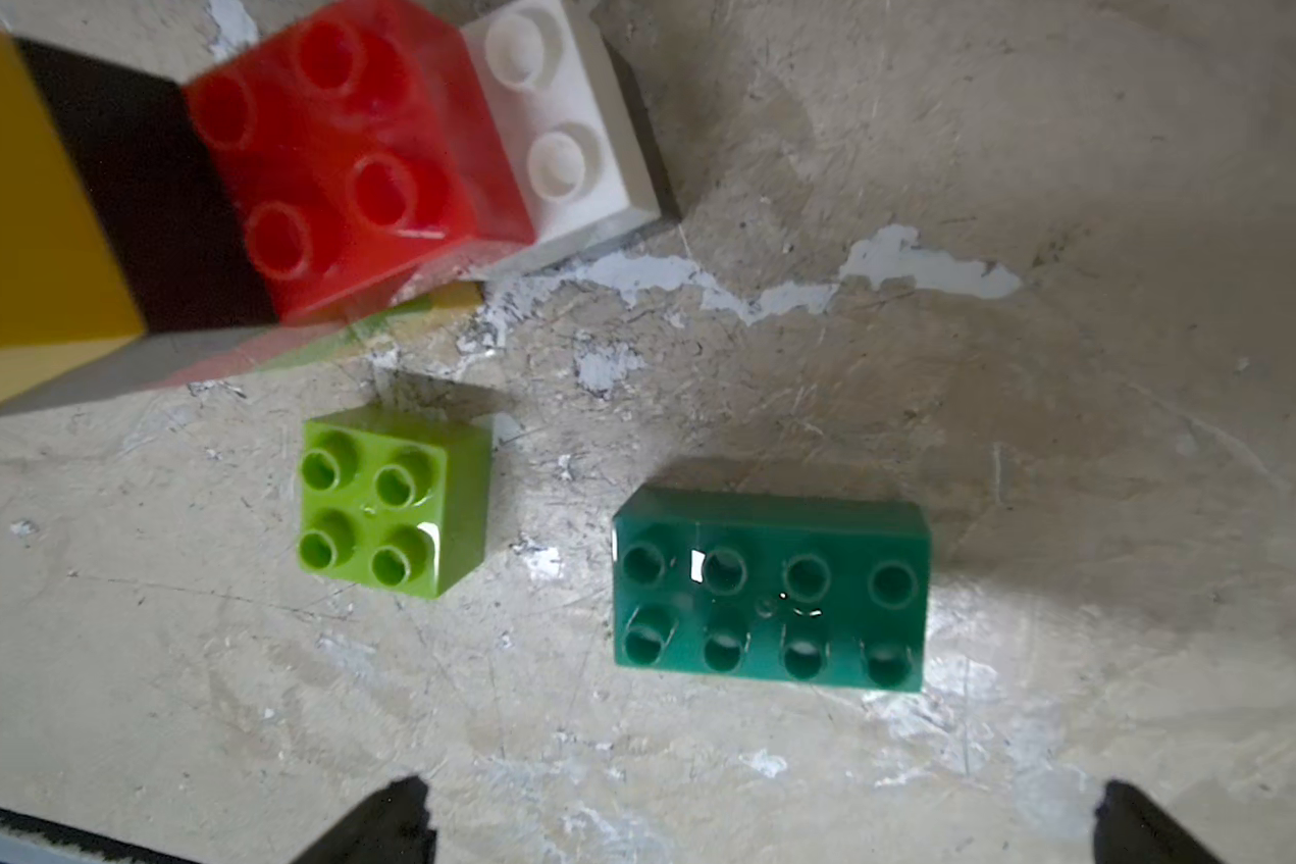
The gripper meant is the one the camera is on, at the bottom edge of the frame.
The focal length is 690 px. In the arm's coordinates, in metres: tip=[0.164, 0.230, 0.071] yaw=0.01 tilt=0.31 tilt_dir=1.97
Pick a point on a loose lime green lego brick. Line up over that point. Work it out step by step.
Loose lime green lego brick: pixel (392, 504)
Going straight down, the gripper lands at: (777, 666)
Offset right in the image ≈ -0.078 m
Offset up in the image ≈ 0.029 m
Image right, in the arm's axes = (cos(yaw), sin(yaw)) = (cos(0.01), sin(0.01)) = (1.000, 0.010)
Image up, in the arm's axes = (-sin(yaw), cos(yaw)) = (-0.010, 1.000)
Move = offset right * image right + offset up * image up = -0.078 * (1.000, 0.010) + 0.029 * (-0.010, 1.000) = (-0.078, 0.028) m
Goal = tip + move = (0.164, 0.230) + (-0.078, 0.028) = (0.086, 0.258) m
Distance to move = sqrt((-0.078)^2 + 0.028^2) = 0.083 m
Lined up before moving (within 0.02 m)? 0.083 >= 0.02, so no
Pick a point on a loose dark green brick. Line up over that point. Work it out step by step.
Loose dark green brick: pixel (770, 591)
Going straight down, the gripper lands at: (777, 666)
Offset right in the image ≈ -0.002 m
Offset up in the image ≈ 0.014 m
Image right, in the arm's axes = (cos(yaw), sin(yaw)) = (cos(0.01), sin(0.01)) = (1.000, 0.010)
Image up, in the arm's axes = (-sin(yaw), cos(yaw)) = (-0.010, 1.000)
Move = offset right * image right + offset up * image up = -0.002 * (1.000, 0.010) + 0.014 * (-0.010, 1.000) = (-0.002, 0.014) m
Goal = tip + move = (0.164, 0.230) + (-0.002, 0.014) = (0.162, 0.244) m
Distance to move = sqrt((-0.002)^2 + 0.014^2) = 0.014 m
Lined up before moving (within 0.02 m)? 0.014 < 0.02, so yes
